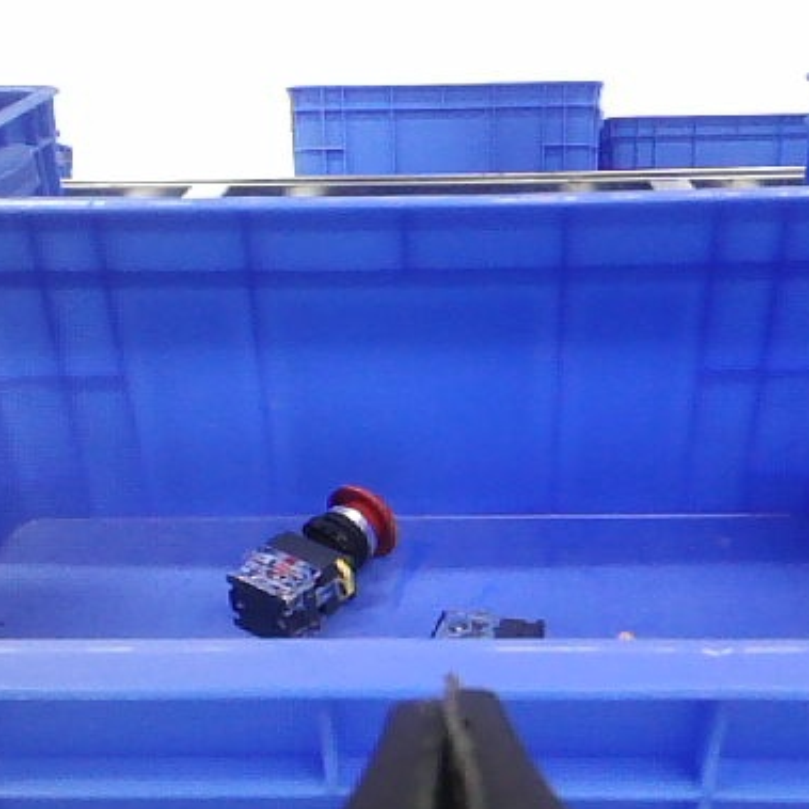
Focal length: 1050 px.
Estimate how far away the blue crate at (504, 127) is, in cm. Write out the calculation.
Real span ~ 42.6 cm
Edge pixels: (294, 131), (601, 125)
Span in pixels = sqrt((601 - 294)**2 + (131 - 125)**2) = 307 px
Depth = focal length * real span / span in pixels = 1050 * 42.6 / 307 = 145.7 cm
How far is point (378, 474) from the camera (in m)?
0.52
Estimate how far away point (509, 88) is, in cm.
144.6
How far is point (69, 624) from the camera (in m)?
0.46
